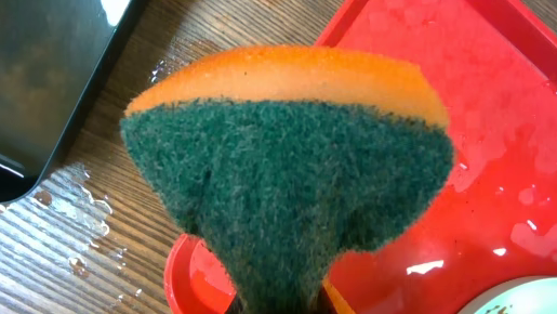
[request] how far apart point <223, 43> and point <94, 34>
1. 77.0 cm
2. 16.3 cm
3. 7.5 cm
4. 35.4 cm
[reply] 3.
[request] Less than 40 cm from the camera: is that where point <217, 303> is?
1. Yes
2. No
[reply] 1.
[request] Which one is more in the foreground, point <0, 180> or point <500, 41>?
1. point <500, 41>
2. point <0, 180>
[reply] 2.
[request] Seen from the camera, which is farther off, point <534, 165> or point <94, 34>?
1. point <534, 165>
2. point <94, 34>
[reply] 1.
